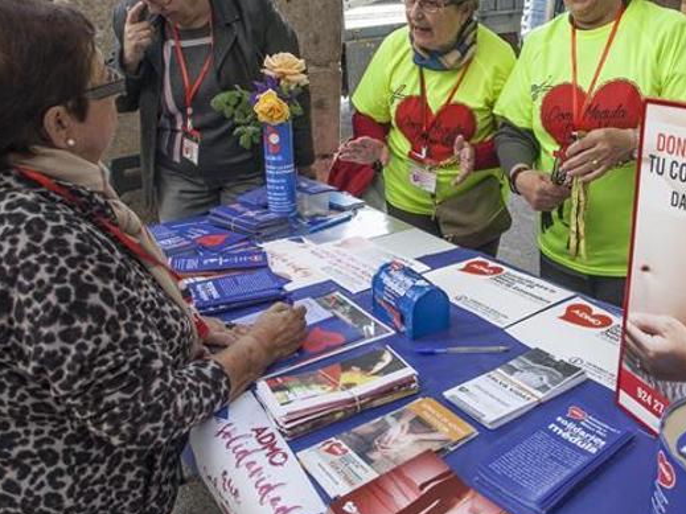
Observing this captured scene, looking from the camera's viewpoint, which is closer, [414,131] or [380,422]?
[380,422]

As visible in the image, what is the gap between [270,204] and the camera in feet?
7.25

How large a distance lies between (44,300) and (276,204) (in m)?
1.26

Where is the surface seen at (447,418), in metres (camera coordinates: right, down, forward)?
(0.19, 0.28, 1.15)

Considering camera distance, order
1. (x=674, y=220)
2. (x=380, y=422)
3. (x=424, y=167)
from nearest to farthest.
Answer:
1. (x=674, y=220)
2. (x=380, y=422)
3. (x=424, y=167)

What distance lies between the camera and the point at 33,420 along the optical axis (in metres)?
1.09

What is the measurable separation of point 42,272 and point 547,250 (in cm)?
147

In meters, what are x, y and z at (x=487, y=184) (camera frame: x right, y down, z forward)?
(0.52, -0.26, 2.30)

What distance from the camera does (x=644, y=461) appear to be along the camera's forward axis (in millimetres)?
1021

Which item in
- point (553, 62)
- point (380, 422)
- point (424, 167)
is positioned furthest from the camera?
point (424, 167)

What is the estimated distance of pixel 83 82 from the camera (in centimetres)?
107

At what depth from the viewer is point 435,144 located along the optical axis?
2248mm

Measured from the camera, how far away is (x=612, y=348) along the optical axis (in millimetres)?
1366

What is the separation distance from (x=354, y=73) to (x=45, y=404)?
7.20 m

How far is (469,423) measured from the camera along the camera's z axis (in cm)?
114

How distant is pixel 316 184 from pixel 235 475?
1.57 m

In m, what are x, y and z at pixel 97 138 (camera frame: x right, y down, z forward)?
(-0.40, -0.20, 1.14)

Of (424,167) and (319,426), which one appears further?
(424,167)

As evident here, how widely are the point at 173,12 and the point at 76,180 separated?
1.48 meters

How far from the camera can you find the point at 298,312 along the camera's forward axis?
4.64 feet

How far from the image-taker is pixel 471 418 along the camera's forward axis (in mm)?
1151

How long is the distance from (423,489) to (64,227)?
642 millimetres

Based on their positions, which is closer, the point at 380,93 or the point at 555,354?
the point at 555,354
